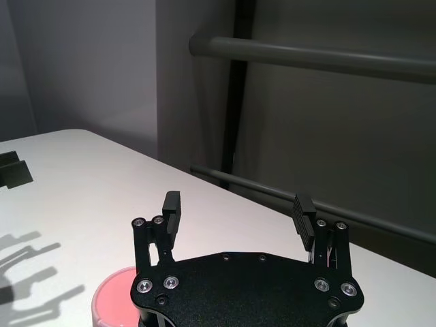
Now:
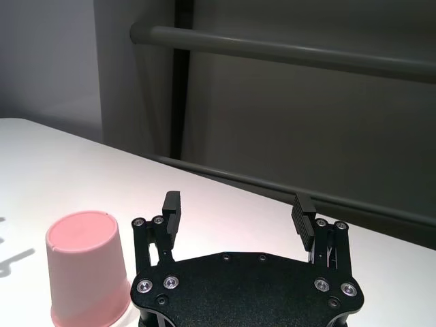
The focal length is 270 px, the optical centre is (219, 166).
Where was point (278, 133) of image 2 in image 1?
[340, 152]
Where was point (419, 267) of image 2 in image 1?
out of view
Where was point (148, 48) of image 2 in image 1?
[205, 59]
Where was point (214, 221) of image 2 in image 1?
hidden
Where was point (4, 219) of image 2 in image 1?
[57, 242]
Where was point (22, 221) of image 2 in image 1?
[73, 247]
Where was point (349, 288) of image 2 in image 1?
on the gripper
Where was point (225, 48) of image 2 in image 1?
[288, 60]
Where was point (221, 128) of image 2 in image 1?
[276, 143]
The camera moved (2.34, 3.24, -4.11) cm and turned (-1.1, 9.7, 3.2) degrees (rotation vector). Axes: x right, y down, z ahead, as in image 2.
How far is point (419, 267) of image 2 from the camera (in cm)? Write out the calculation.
In image 1: out of view, so can't triangulate
Depth ≈ 33.4 cm
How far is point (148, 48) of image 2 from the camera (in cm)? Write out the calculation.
In image 1: (205, 59)
Lens distortion: small
Without the rotation = (205, 59) rotated by (1.1, -9.7, -3.2) degrees = (152, 52)
Shift in x = 152 − 148 = 4 px, too small to triangulate
Depth ≈ 74.3 cm
